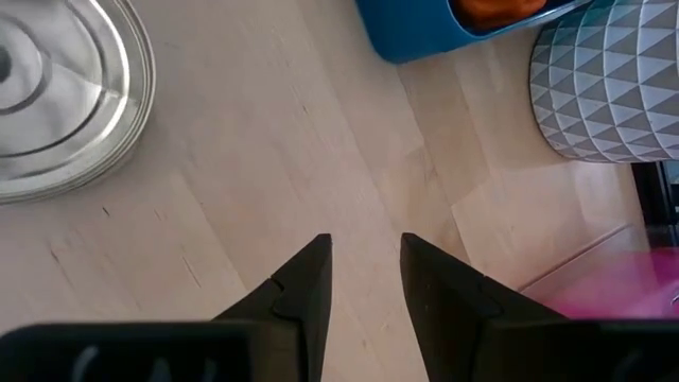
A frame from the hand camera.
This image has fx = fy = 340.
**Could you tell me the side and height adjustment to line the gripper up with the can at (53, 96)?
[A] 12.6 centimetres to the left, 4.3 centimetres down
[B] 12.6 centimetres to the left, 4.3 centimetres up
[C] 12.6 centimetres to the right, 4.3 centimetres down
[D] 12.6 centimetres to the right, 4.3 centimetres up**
[B]

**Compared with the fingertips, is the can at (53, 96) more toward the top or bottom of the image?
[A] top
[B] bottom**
[A]

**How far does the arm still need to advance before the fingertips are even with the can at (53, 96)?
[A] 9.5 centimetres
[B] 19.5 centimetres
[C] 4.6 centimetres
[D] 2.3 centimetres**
[C]

